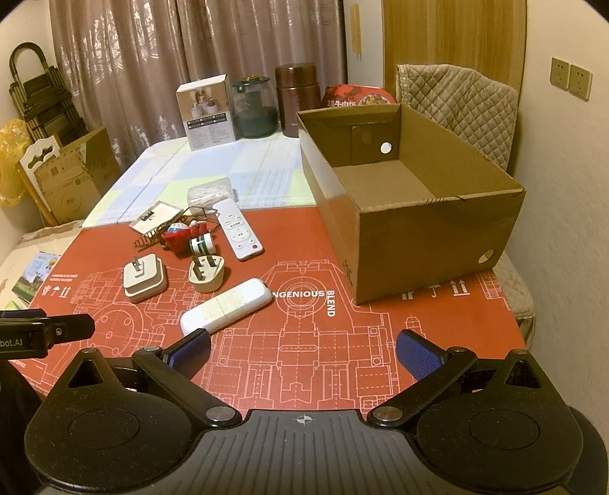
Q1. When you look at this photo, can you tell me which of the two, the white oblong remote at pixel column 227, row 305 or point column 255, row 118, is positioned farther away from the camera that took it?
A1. point column 255, row 118

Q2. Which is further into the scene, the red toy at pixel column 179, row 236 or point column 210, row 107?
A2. point column 210, row 107

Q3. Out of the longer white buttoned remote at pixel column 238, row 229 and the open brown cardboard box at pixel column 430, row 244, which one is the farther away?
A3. the longer white buttoned remote

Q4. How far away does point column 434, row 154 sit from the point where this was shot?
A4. 421 millimeters

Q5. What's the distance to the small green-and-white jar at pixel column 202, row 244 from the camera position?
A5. 390 millimeters

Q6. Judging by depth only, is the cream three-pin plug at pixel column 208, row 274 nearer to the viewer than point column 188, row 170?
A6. yes

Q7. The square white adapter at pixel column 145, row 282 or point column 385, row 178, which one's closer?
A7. the square white adapter at pixel column 145, row 282

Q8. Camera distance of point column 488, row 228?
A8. 272 millimeters

